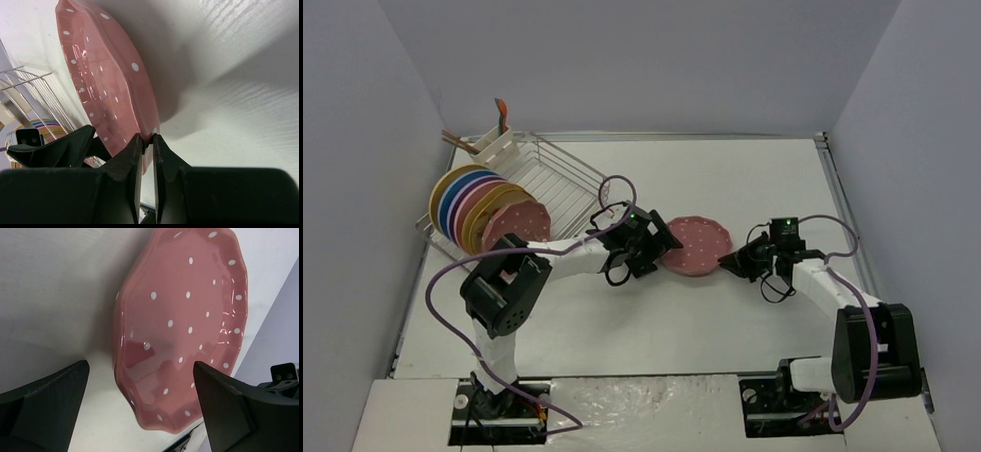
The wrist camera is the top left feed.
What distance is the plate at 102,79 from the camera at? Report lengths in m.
Roughly 0.229 meters.
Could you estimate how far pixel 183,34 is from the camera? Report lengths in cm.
Roughly 13.2 centimeters.
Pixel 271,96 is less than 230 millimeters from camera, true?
Yes.
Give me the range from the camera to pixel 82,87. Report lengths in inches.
Roughly 9.5 inches.
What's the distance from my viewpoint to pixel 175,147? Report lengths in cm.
Roughly 24.3 centimeters.
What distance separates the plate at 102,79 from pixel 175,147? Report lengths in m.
Roughly 0.128 meters.
